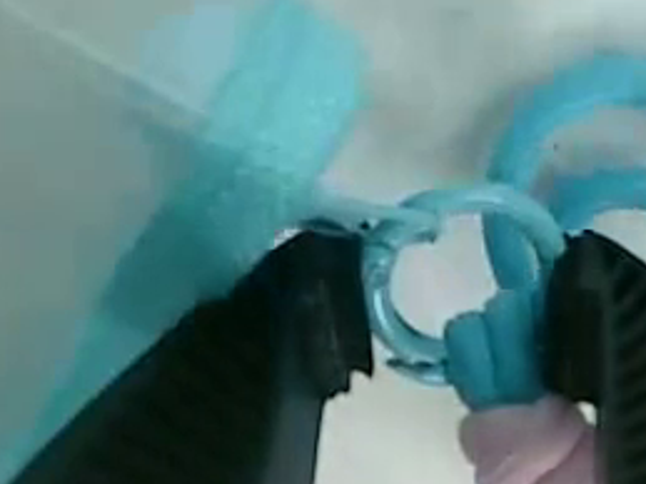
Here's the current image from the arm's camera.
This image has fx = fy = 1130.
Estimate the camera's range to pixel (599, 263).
That's 0.125 m.
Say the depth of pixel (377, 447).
About 0.209 m from the camera.
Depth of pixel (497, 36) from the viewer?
I'd say 0.144 m.
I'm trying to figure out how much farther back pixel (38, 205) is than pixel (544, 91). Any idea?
It's 0.029 m deeper.
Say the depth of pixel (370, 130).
The depth is 0.159 m.
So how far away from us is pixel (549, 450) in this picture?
I'd estimate 0.131 m.
